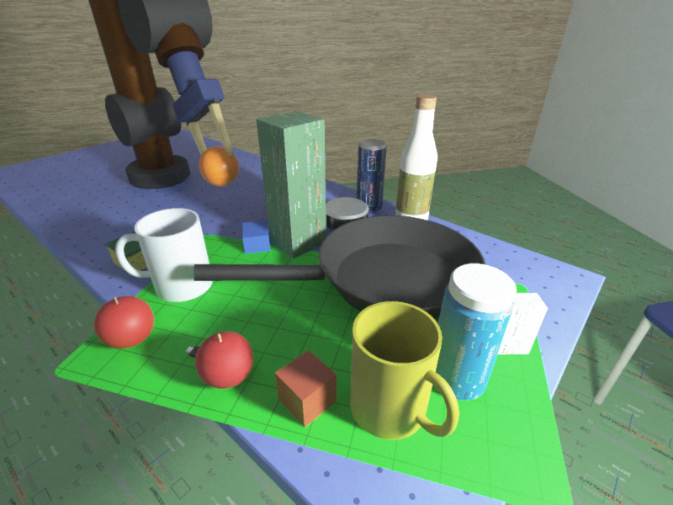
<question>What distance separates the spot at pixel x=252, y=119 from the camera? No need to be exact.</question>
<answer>The spot at pixel x=252, y=119 sits about 270 cm away.</answer>
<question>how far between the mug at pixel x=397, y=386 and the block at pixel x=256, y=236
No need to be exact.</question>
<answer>Close to 38 cm.</answer>
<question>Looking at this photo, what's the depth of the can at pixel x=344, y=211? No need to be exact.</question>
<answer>Roughly 69 cm from the viewpoint.</answer>
